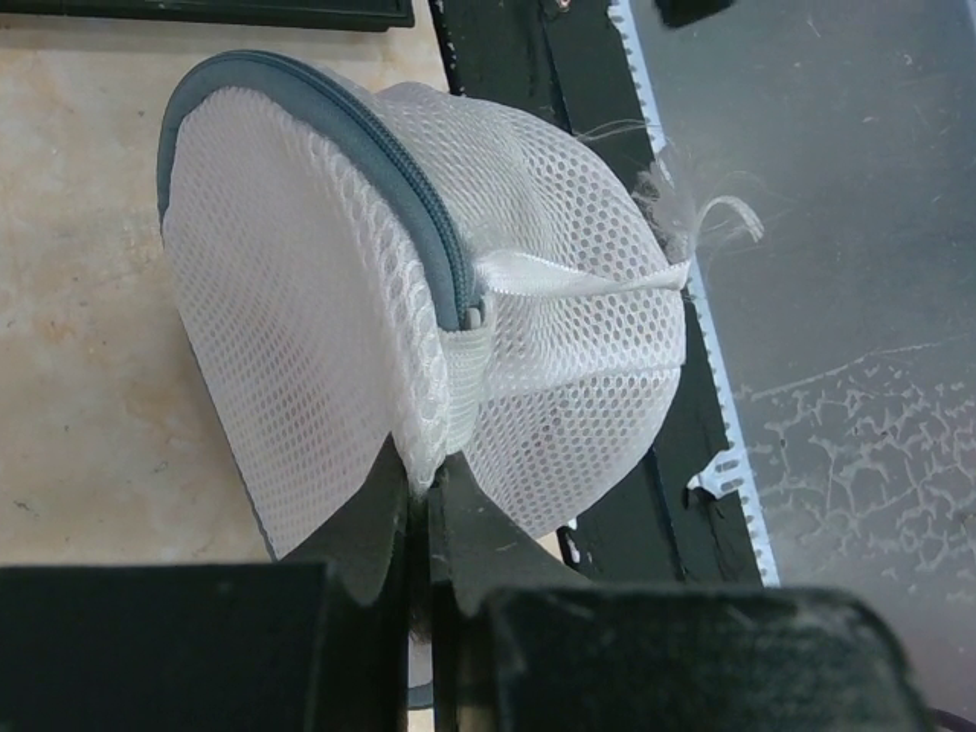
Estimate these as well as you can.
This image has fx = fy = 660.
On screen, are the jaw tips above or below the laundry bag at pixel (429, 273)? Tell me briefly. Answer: In the camera image, the jaw tips are below the laundry bag at pixel (429, 273).
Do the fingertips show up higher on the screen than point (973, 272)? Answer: No.
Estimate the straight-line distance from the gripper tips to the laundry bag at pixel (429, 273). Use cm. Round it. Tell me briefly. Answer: It measures 5cm.
